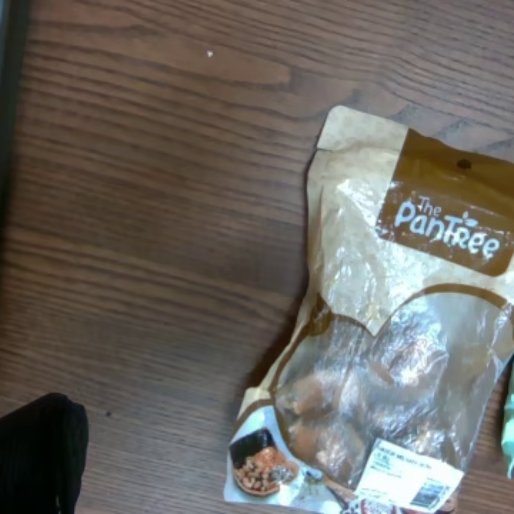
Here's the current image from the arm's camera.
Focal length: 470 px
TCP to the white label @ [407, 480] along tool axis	10.0 cm
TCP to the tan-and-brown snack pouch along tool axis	14.4 cm
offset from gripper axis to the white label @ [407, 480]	right by 5.7 cm, then down by 14.5 cm
